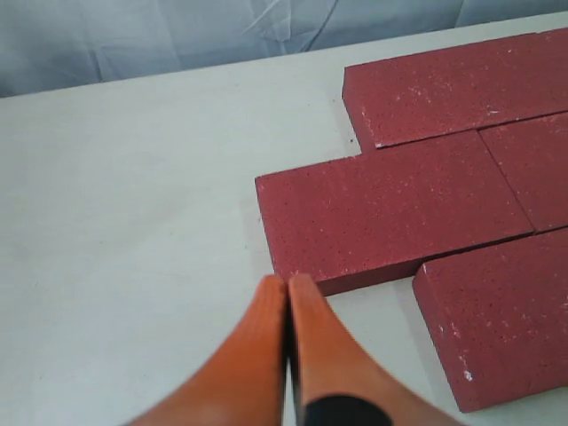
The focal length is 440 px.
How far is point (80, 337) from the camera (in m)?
0.412
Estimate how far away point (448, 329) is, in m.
0.361
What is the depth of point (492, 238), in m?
0.394
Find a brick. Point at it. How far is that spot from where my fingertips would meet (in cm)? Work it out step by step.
Where the fingertips would meet: pixel (288, 309), depth ~ 12.0 cm
Brick: pixel (356, 222), depth ~ 40.7 cm
Ahead = object depth - fingertip depth = 40.7 - 12.0 = 28.7 cm
Right of the fingertips ~ 6.7 cm
Down from the fingertips ~ -0.4 cm
Distance = sqrt(ahead**2 + right**2 + down**2) = sqrt(28.7**2 + 6.7**2 + (-0.4)**2) = 29.5 cm
